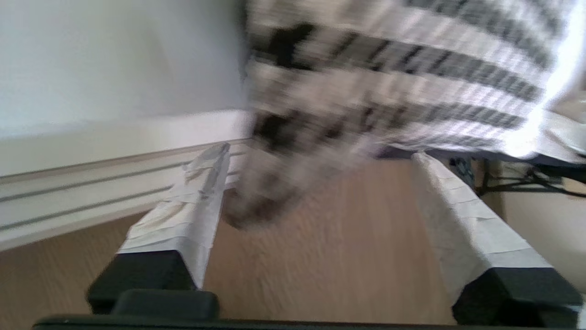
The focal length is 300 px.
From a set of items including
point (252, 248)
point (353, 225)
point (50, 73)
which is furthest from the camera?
point (353, 225)

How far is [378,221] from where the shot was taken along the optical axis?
4.152 ft

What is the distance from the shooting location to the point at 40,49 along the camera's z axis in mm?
485

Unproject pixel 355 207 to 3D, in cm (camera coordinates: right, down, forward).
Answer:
(24.3, 15.1, 116.8)

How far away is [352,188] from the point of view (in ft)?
3.853

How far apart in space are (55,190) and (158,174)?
0.531ft

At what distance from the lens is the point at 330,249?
40.42 inches

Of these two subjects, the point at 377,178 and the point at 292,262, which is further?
the point at 377,178

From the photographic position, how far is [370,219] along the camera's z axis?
4.043 feet

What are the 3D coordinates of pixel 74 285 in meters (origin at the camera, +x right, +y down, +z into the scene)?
(-0.393, 0.212, 0.541)

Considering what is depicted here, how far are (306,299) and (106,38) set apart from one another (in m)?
0.838

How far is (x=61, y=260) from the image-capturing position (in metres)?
0.531

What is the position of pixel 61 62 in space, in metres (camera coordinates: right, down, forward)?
(-0.386, -0.177, 0.501)

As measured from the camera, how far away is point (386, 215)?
131.6 cm

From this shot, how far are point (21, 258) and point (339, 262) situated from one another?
0.852 m

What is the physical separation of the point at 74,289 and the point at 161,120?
0.347m

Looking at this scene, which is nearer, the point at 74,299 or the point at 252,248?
the point at 74,299

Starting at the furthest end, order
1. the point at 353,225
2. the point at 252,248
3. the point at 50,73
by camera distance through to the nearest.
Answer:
the point at 353,225 > the point at 252,248 > the point at 50,73

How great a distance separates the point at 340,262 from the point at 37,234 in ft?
2.802

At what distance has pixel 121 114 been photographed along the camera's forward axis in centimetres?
55.5

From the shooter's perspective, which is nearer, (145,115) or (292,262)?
(145,115)

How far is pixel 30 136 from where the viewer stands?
465 mm

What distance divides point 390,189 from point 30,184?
124.2cm
